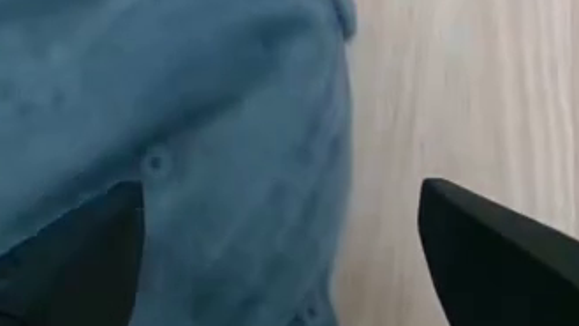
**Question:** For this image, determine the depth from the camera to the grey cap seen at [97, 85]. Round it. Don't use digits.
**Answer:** Twelve centimetres.

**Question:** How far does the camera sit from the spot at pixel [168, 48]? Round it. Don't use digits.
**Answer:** Twelve centimetres.

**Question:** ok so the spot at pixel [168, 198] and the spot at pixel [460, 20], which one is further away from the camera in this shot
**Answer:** The spot at pixel [460, 20].

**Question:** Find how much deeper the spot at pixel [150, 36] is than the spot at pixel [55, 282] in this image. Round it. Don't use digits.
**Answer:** Six centimetres.

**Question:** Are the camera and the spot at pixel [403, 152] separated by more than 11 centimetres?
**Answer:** Yep.

